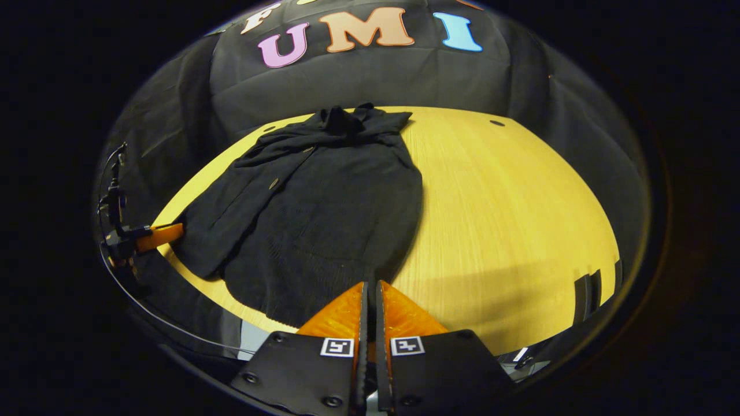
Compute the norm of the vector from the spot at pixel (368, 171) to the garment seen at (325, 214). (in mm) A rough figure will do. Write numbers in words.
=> One hundred four millimetres.
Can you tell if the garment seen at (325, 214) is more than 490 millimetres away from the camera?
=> No.
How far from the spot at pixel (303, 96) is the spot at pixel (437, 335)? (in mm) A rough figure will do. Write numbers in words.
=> Nine hundred eighty-four millimetres.
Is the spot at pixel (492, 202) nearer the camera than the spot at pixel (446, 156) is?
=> Yes.
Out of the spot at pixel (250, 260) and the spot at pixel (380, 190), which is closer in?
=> The spot at pixel (250, 260).
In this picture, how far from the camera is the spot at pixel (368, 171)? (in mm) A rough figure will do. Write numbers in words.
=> Two hundred sixty-nine millimetres.
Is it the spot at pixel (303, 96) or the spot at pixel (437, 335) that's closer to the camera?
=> The spot at pixel (437, 335).
